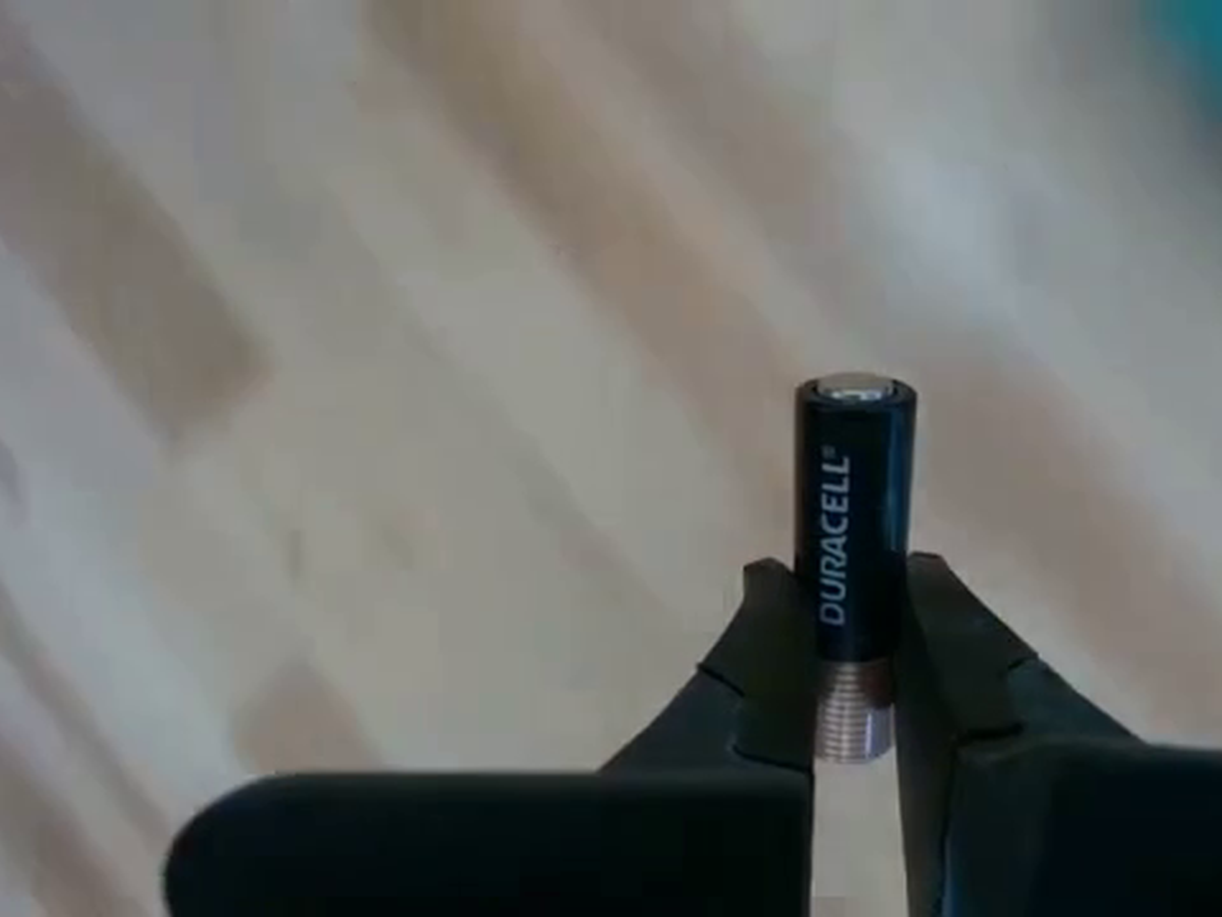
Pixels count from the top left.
grip width for the black-and-copper battery located at <856, 406>: 1.3 cm
length estimate for the black-and-copper battery located at <856, 406>: 4.2 cm
